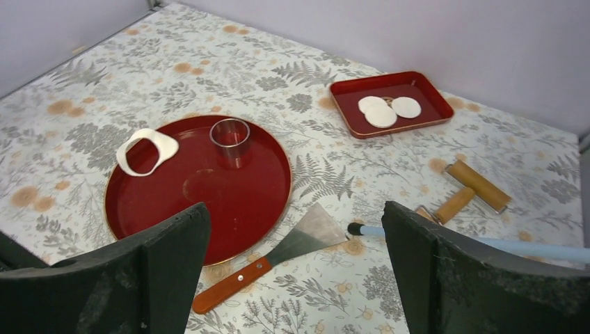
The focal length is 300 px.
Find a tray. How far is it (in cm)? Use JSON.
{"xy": [406, 83], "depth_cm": 71.1}
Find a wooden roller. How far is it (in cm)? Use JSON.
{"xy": [460, 170], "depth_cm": 53.0}
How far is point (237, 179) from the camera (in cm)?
52.7
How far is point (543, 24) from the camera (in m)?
0.537
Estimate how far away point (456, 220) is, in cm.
49.9
